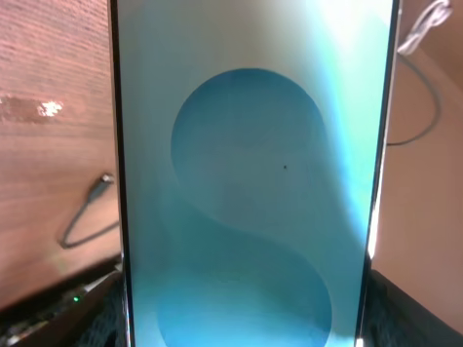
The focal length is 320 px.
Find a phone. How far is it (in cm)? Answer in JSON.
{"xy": [253, 77], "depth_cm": 8.1}
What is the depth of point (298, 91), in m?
0.082
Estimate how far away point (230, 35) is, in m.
0.079
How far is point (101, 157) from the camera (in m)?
0.250
